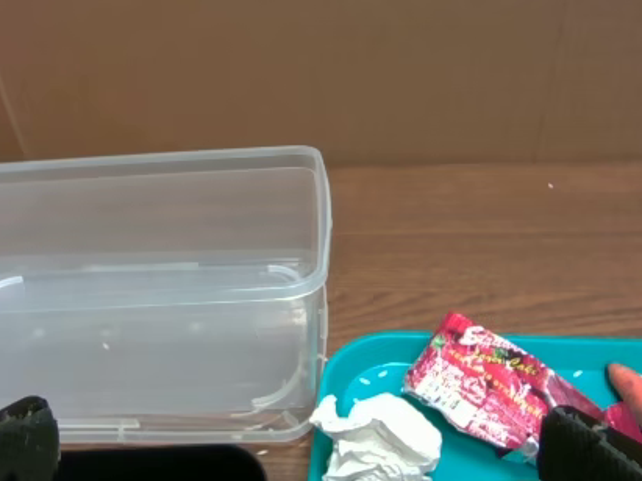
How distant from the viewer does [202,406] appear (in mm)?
283

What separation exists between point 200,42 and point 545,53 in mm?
376

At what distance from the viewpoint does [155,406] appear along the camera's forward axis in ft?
0.932

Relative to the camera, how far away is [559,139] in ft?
1.947

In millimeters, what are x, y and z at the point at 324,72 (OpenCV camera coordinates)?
(3, -189, 575)

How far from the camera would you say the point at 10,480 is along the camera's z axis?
0.079 metres

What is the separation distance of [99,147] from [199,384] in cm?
48.1

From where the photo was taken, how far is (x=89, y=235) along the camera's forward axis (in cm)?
42.1

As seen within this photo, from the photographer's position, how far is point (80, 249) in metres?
0.429

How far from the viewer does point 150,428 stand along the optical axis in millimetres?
291

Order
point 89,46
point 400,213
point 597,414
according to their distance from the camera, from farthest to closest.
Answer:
point 89,46 → point 400,213 → point 597,414

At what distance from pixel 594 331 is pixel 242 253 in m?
0.272

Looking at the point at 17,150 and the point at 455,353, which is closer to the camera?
the point at 455,353

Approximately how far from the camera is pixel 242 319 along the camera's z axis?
24.5cm

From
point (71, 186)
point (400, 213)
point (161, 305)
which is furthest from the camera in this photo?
point (400, 213)

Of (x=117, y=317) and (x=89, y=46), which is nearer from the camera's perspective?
(x=117, y=317)

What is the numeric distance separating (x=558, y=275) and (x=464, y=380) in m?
0.170

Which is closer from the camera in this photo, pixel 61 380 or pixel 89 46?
pixel 61 380

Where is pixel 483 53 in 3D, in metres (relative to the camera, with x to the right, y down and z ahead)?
(0.173, -0.200, 0.551)

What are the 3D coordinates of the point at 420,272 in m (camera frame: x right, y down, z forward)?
(0.082, 0.027, 0.425)

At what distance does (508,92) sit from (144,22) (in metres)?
0.415

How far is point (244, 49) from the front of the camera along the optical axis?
57.0 cm

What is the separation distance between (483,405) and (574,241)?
23.7 centimetres
